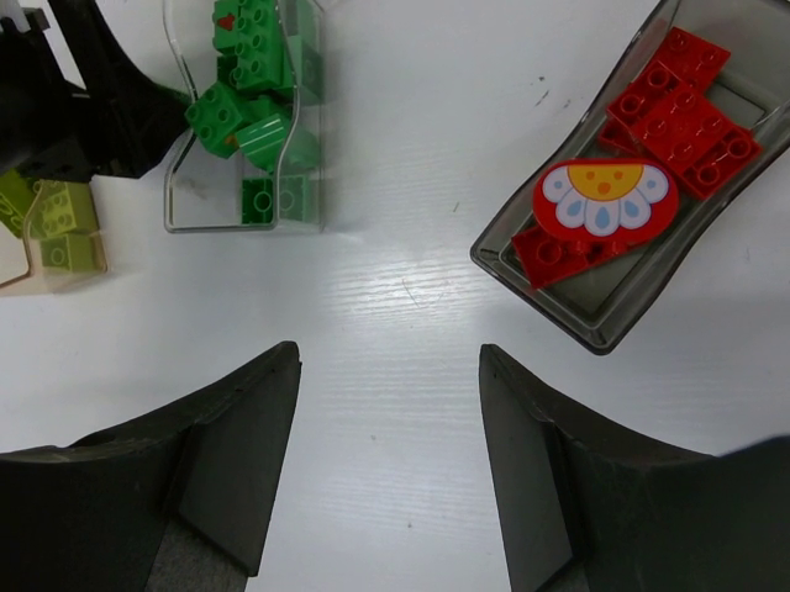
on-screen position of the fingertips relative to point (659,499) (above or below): above
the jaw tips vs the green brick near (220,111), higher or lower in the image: lower
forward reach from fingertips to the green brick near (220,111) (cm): 19.1
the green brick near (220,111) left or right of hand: left
